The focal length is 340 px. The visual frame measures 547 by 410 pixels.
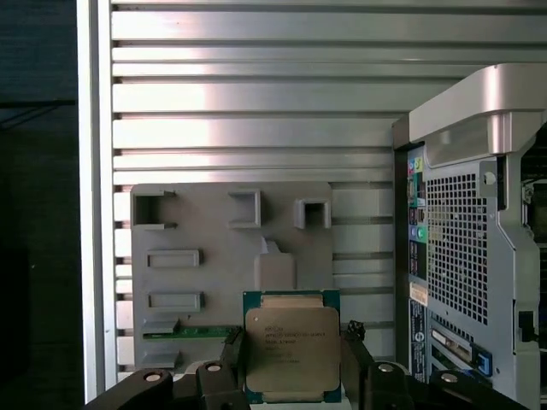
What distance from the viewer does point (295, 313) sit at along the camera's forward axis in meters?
0.154

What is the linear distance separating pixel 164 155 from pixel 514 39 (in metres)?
0.420

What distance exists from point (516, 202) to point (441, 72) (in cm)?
21.5

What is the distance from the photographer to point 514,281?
8.36 inches

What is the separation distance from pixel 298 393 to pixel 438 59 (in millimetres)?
384

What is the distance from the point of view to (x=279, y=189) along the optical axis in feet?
1.216

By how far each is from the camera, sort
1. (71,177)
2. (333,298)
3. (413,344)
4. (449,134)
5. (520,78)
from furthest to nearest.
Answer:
(71,177), (413,344), (449,134), (520,78), (333,298)

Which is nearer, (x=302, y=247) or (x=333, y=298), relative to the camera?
(x=333, y=298)

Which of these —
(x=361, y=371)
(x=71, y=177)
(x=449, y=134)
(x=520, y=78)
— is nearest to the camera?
(x=361, y=371)

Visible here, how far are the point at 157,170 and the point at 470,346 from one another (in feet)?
1.101

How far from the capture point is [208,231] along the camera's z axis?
1.199 ft

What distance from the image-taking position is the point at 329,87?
0.375m

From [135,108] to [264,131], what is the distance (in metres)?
0.143

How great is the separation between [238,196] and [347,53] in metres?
0.200

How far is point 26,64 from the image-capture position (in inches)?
46.00

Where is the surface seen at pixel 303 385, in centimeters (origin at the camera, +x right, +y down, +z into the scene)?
(1.4, 8.0, 15.2)

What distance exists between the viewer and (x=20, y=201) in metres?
1.164

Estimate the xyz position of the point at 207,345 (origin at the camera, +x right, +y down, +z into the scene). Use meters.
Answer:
(-0.071, 0.148, 0.366)

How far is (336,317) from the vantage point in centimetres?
15.3

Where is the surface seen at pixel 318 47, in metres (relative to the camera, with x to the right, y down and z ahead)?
(0.051, -0.181, 0.375)

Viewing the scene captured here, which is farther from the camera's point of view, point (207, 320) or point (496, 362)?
point (207, 320)

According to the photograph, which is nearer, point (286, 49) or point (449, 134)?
point (449, 134)

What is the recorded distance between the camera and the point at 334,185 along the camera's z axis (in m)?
0.379
